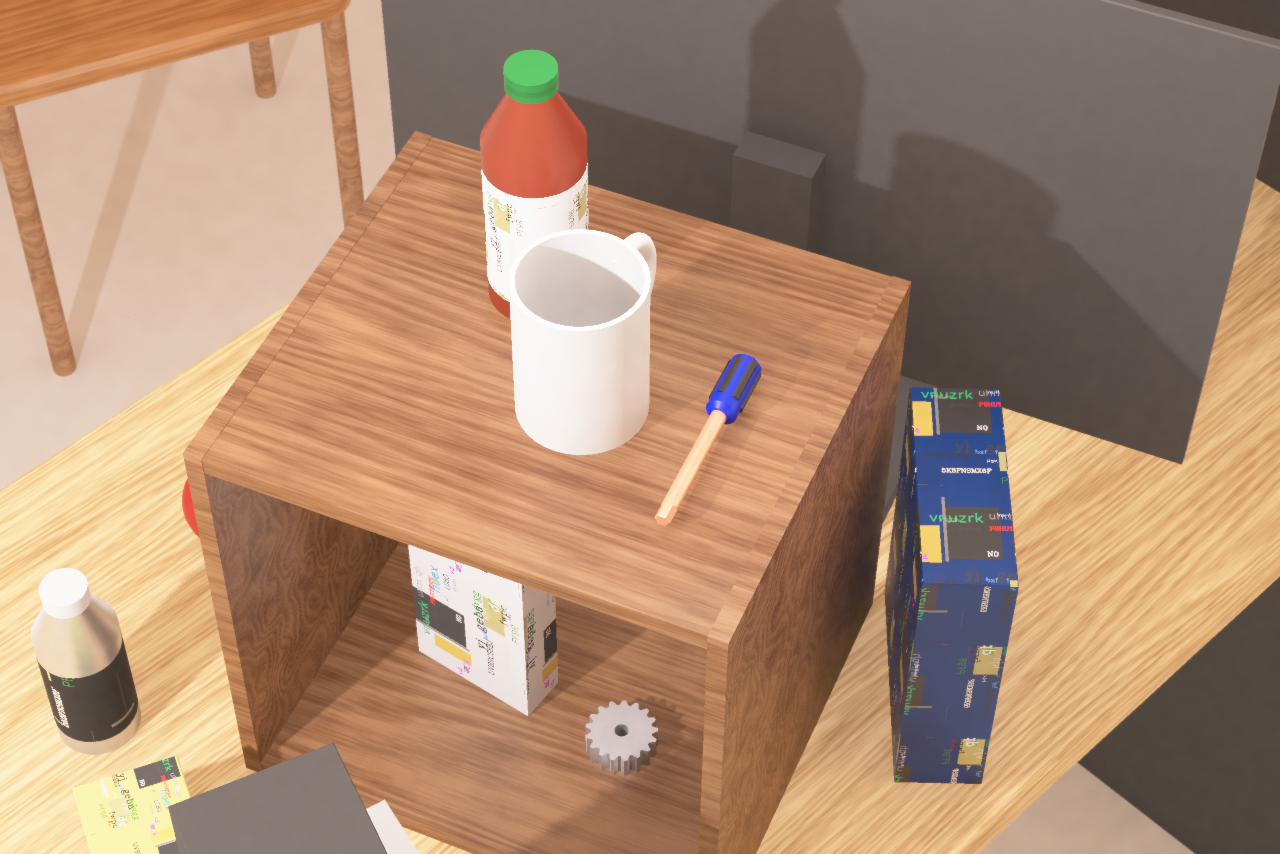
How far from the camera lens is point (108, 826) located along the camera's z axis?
1.57 meters

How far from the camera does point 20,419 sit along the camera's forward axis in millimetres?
3057

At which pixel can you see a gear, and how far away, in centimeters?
(621, 737), 167.3 centimeters

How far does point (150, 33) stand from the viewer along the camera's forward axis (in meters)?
2.81

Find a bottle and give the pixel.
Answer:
[84,665]

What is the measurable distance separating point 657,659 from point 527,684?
0.10 metres

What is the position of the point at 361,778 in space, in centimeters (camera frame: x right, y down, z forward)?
(-18.1, 22.9, 167.2)

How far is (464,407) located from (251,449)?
123 mm

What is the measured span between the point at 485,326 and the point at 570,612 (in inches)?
12.25

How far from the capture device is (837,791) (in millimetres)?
1681

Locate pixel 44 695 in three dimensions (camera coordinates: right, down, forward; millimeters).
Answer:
(-401, 181, 1728)

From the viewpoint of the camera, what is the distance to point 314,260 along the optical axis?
3.23 meters

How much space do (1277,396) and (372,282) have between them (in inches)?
29.03

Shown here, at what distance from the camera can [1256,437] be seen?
188.3cm

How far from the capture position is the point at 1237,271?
2.00m

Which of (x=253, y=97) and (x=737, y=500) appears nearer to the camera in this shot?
(x=737, y=500)

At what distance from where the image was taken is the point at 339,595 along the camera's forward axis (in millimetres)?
1721

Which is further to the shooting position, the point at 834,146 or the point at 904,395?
the point at 904,395
